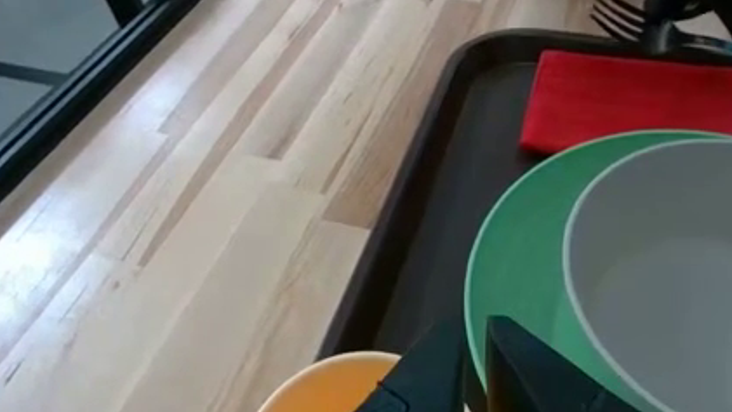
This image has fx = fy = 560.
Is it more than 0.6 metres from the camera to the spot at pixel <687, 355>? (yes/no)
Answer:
No
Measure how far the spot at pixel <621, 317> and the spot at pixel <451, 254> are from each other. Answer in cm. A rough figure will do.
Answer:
11 centimetres
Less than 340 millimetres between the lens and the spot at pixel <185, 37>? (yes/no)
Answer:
No
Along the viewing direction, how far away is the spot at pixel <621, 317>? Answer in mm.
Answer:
291 millimetres
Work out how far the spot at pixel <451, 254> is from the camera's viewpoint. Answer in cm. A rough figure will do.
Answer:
35 centimetres
